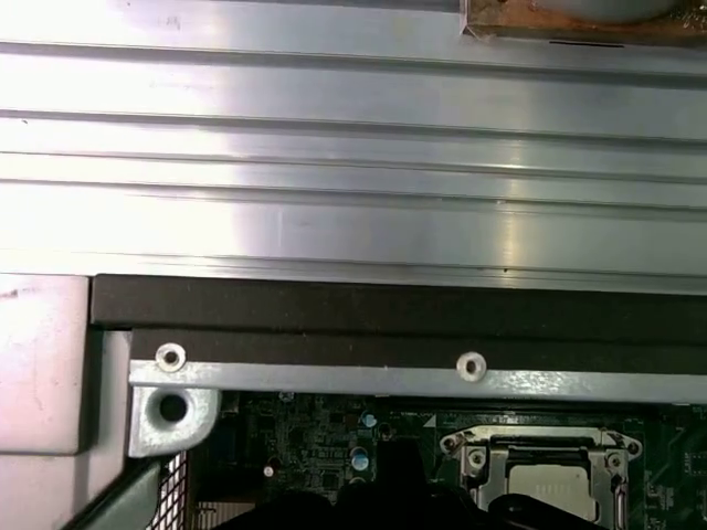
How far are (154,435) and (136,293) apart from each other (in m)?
0.02

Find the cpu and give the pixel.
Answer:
[541,484]

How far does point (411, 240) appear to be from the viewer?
0.794ft

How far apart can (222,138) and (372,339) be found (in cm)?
20.4

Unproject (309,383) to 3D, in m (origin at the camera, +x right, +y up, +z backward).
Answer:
(-0.007, -0.018, -0.072)

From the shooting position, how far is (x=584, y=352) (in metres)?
0.07

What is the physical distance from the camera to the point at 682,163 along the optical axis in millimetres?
251

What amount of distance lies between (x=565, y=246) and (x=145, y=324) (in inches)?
9.02

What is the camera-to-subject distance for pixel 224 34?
0.24 meters

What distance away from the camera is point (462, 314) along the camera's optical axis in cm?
7.2

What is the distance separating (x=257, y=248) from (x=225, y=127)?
0.07m

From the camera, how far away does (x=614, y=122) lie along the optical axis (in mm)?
251

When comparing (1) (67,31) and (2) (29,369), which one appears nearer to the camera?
(2) (29,369)

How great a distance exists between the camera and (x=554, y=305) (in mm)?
72

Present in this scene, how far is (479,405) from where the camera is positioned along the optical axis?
216 mm

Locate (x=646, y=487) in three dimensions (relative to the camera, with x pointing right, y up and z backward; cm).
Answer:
(14.9, -10.9, -21.9)

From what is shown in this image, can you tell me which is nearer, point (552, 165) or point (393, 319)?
point (393, 319)
